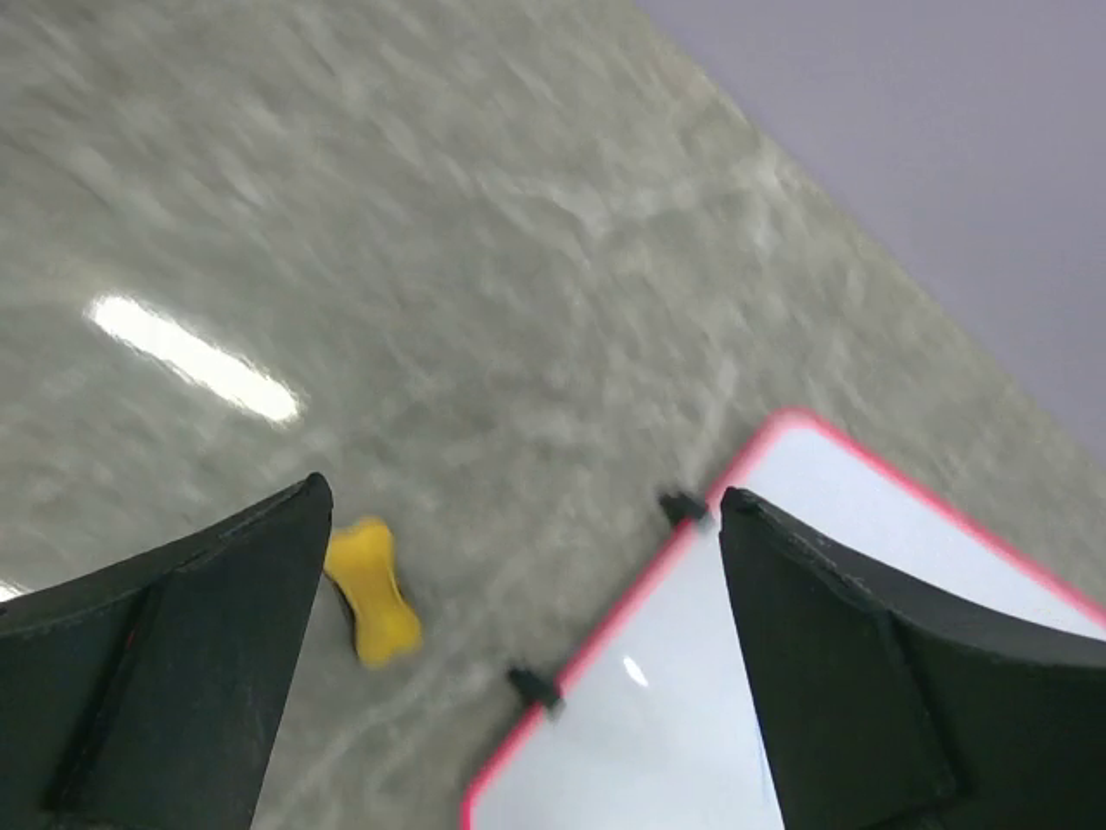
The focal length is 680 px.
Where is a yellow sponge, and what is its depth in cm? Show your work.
Position in the image: (358, 562)
Edges: (349, 527), (397, 653)
Size in pixels = √((397 - 349)² + (653 - 527)²) = 135 px
Real size ≈ 7.3 cm
Distance from the camera = focal length × real size / size in pixels = 680 × 7.3 / 135 = 36.8 cm
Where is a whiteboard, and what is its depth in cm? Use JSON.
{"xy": [654, 747], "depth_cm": 37.8}
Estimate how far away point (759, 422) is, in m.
0.502
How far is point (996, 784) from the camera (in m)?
0.062
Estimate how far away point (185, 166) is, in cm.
34.3
